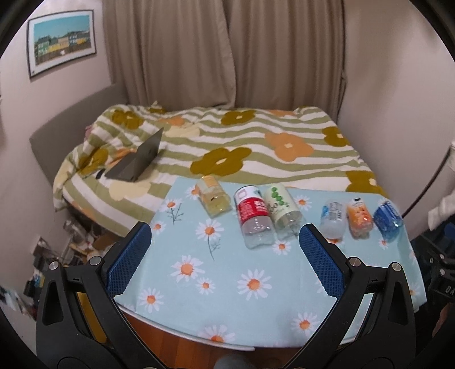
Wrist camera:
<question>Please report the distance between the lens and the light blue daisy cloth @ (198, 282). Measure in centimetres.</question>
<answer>It's roughly 28.6 centimetres from the lens.</answer>
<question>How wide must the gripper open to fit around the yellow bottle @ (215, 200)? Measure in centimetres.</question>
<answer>About 5.8 centimetres.</answer>
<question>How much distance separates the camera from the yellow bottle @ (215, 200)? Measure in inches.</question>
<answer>Its depth is about 15.3 inches.</answer>
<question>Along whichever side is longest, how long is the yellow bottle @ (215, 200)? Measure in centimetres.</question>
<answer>Approximately 9.7 centimetres.</answer>
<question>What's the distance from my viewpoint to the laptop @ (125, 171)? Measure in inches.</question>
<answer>Looks like 33.7 inches.</answer>
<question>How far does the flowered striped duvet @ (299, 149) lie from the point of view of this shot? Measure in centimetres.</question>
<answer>Its depth is about 93.7 centimetres.</answer>
